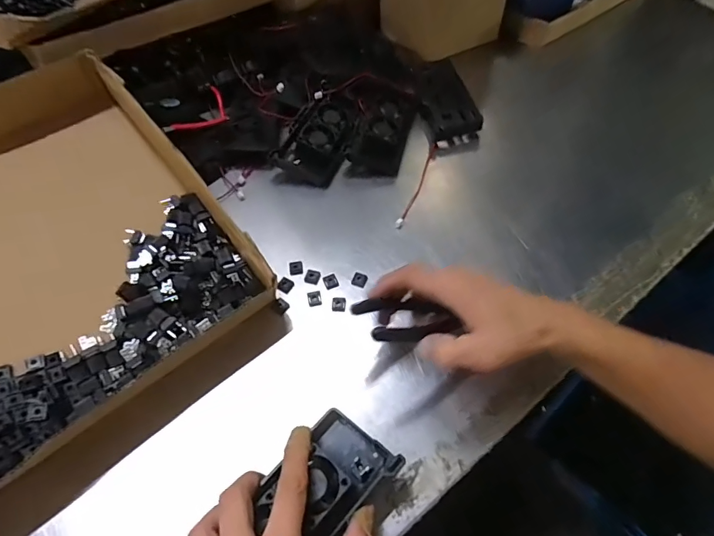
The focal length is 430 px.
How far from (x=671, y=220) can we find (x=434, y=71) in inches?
14.18

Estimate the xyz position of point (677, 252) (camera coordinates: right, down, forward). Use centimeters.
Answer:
(33.7, -1.6, 43.8)

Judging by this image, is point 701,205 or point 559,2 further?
point 559,2

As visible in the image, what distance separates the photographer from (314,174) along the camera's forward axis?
0.506 m

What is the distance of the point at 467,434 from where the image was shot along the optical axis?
1.148 feet

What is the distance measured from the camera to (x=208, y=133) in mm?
524

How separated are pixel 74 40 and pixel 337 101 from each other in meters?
0.291

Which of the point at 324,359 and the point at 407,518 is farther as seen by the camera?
the point at 324,359

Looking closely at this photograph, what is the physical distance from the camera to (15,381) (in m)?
0.366

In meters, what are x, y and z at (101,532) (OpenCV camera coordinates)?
(-0.188, 0.195, 0.329)

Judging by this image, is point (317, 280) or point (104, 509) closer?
point (104, 509)

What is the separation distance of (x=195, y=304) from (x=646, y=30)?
3.114ft

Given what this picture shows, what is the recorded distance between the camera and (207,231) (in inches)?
16.96

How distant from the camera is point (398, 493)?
0.331 m

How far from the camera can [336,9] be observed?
0.609m

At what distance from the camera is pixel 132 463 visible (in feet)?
1.162

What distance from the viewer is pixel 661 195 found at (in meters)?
0.479

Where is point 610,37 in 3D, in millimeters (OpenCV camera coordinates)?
(493, -448, 817)

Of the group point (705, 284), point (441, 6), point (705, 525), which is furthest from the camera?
point (705, 284)

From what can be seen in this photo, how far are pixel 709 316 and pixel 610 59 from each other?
65.4 cm

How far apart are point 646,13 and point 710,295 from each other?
0.657 m

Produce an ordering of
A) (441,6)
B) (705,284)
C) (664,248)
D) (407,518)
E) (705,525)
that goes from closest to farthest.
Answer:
(407,518)
(664,248)
(441,6)
(705,525)
(705,284)
